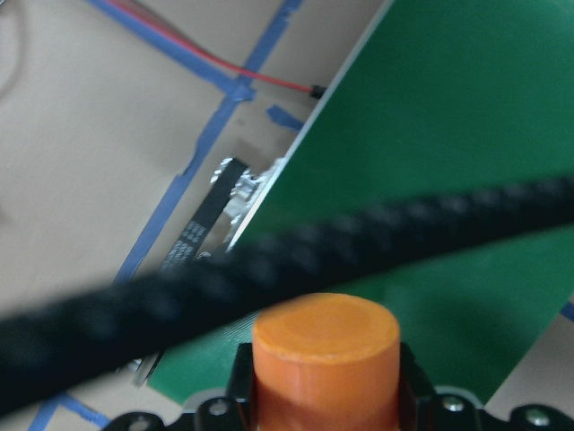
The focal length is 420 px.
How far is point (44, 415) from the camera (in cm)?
29.2
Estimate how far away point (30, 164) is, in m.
0.263
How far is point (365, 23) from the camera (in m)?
0.247
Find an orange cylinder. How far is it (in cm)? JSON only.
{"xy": [326, 347], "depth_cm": 11.6}
